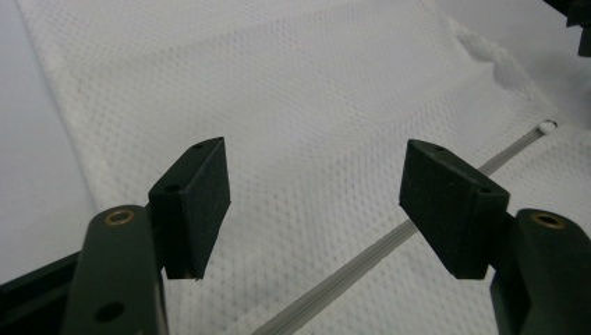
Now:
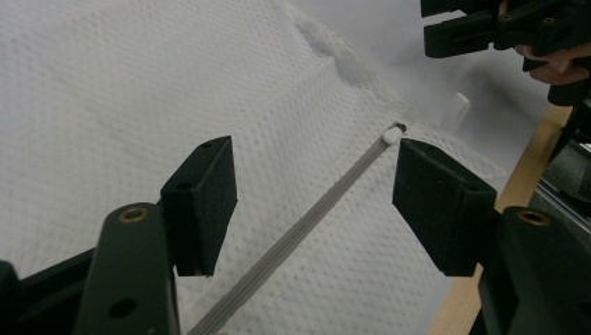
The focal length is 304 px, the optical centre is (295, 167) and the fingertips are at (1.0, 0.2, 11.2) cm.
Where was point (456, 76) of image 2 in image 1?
out of view
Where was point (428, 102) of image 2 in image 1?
[575, 110]
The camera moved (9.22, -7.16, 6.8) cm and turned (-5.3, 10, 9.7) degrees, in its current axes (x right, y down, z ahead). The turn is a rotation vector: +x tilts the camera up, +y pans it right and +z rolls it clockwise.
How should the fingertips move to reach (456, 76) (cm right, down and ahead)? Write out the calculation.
Same point in image 1: out of view, so can't triangulate
Depth by eye ≈ 30.0 cm
Right of the camera ≈ 16.0 cm
Down from the camera ≈ -9.1 cm
From the fingertips = (right, down, depth) - fingertips = (16.0, -9.1, 30.0) - (1.0, 0.2, 11.2) = (15.0, -9.3, 18.8) cm
Is that point where the fingertips would close? no
